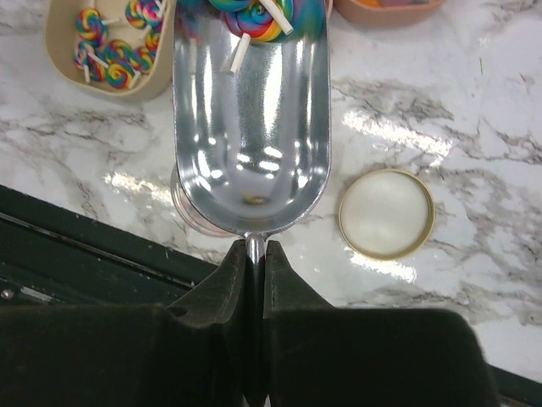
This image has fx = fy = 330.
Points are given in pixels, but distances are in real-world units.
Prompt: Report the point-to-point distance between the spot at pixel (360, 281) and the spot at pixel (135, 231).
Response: Measured point to point, the spot at pixel (360, 281) and the spot at pixel (135, 231) are 0.233 m apart.

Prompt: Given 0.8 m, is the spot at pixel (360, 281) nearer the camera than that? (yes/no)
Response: yes

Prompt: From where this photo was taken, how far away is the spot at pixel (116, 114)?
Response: From where the picture was taken, the spot at pixel (116, 114) is about 0.323 m away.

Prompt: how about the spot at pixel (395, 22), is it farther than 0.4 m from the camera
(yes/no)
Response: no

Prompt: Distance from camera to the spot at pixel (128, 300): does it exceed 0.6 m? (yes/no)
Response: no

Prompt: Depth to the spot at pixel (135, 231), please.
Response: The scene depth at the spot at pixel (135, 231) is 0.340 m.

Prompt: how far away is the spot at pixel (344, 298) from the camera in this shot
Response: The picture puts the spot at pixel (344, 298) at a depth of 0.330 m.

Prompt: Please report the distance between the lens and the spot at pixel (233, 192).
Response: The camera sees the spot at pixel (233, 192) at a depth of 0.132 m.

